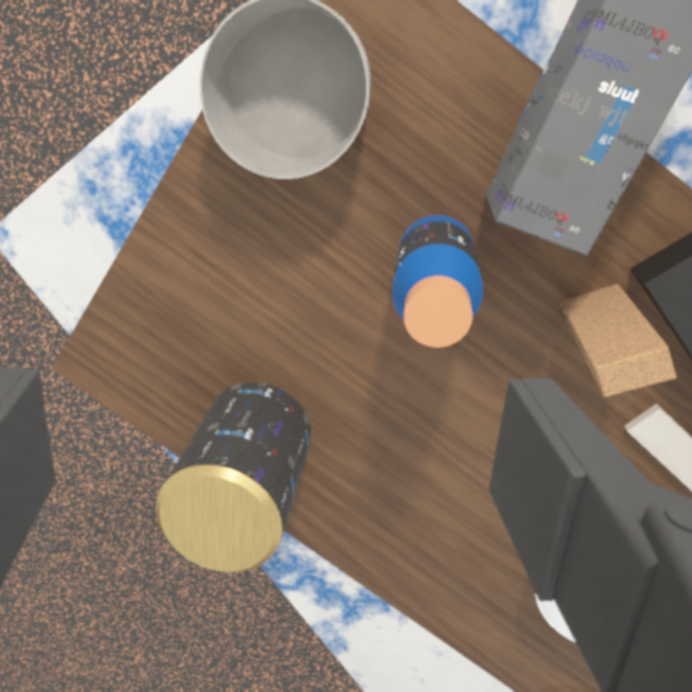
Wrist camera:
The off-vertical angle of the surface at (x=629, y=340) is 0°.
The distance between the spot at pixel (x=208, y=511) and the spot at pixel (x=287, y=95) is 24cm.
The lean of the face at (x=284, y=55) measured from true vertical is 90°.
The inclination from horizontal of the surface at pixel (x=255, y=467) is 90°.
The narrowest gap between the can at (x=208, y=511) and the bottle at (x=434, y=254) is 11cm.
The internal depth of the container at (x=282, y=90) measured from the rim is 4cm.
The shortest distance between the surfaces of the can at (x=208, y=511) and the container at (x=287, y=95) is 14cm.
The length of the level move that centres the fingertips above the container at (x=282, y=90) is 6cm.
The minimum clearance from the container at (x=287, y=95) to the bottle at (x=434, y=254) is 6cm.
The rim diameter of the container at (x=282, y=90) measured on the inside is 8cm.
